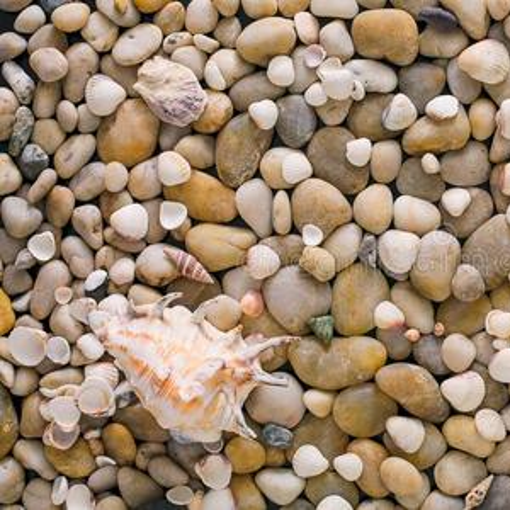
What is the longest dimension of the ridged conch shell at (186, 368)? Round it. That's around 11 cm.
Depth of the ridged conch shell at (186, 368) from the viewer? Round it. Maybe 96 cm.
